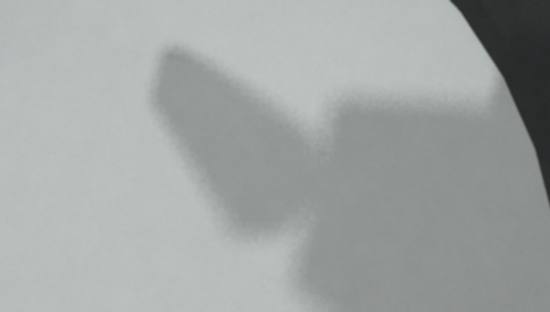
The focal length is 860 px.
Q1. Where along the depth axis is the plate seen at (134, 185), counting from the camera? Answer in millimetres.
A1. 220 mm

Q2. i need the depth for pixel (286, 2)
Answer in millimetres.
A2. 222 mm

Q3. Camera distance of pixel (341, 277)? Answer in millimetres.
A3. 232 mm

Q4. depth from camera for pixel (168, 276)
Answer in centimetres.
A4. 22.1 cm

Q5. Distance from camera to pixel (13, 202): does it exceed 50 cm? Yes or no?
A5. No

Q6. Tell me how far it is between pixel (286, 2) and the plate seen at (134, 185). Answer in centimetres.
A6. 6.1 cm

